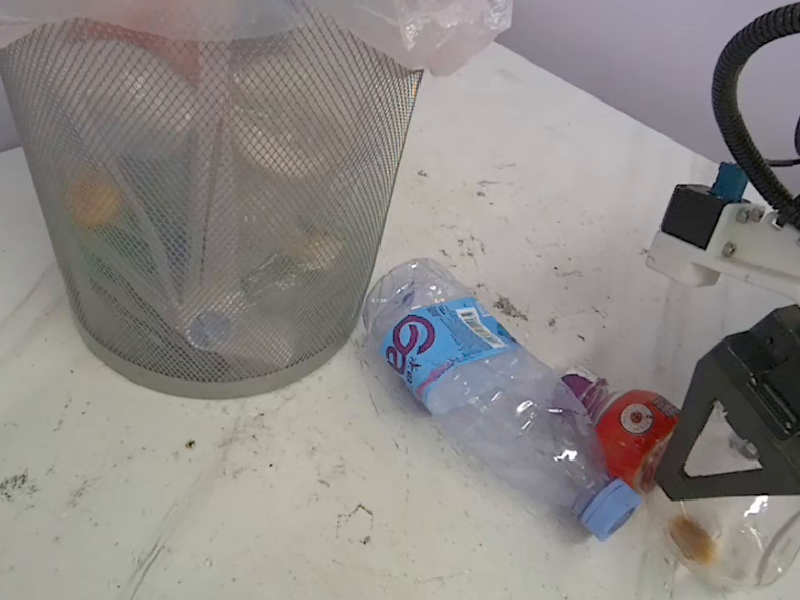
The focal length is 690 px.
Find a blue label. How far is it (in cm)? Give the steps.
Location: (448, 335)
Endpoints: (394, 370), (487, 315)
Size in pixels = √((487 - 394)² + (370 - 315)²) = 108 px
True size ≈ 7.0 cm
Distance = focal length · true size / size in pixels = 690 · 7.0 / 108 = 44.7 cm
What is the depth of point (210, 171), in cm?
32.4
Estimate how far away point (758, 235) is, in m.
0.338
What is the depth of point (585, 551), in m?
0.393
